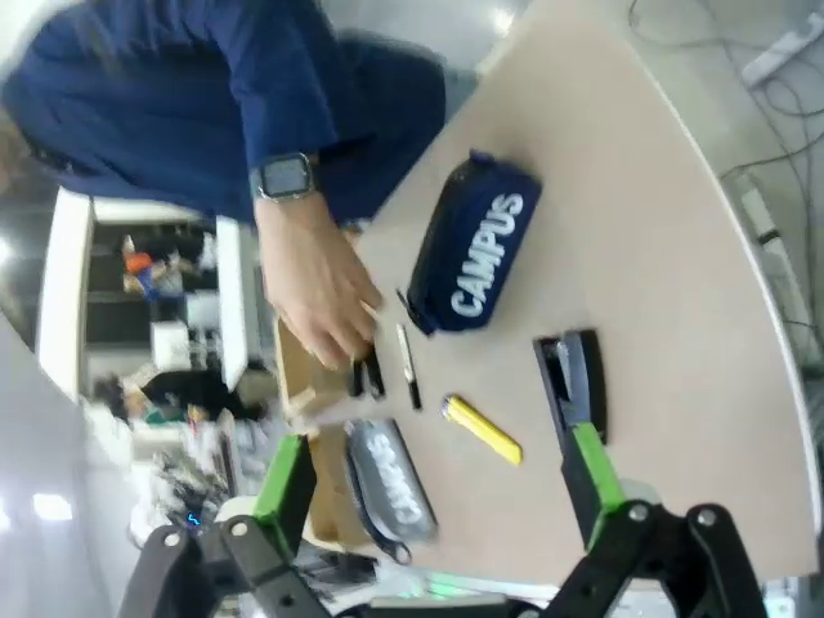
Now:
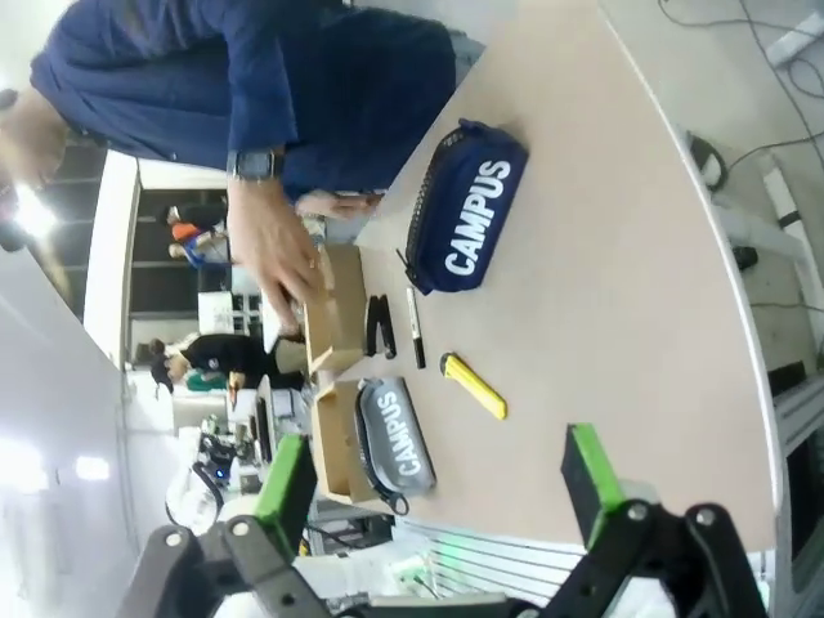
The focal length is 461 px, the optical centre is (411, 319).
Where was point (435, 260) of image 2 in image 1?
[441, 300]
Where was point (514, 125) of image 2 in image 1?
[523, 156]
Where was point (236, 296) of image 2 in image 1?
[191, 327]
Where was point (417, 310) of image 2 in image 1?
[411, 351]
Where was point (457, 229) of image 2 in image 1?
[465, 268]
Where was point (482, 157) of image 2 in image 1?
[494, 191]
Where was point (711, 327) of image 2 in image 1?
[753, 367]
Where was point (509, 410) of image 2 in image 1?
[525, 455]
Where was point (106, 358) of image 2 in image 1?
[62, 394]
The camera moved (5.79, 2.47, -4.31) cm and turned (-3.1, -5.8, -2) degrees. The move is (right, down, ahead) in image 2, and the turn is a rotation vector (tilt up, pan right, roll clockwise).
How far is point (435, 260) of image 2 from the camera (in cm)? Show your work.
In image 1: (441, 300)
Lens distortion: small
Without the rotation = (441, 300) rotated by (3.1, 5.8, 2) degrees = (490, 276)
Shift in x = 490 - 435 = 55 px
Pixels from centre = 490 - 411 = 79 px
Depth = (focal length · move right - pixels from centre · move ahead) / shift = (461 · 5.79 - 79 · (-4.31)) / 55 = (2669.19 - (-340.49)) / 55 = 3009.68 / 55 = 54.7 cm
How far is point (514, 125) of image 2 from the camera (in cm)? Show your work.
In image 1: (523, 156)
Lens distortion: too large to triangulate
Depth by eye ≈ 50.5 cm
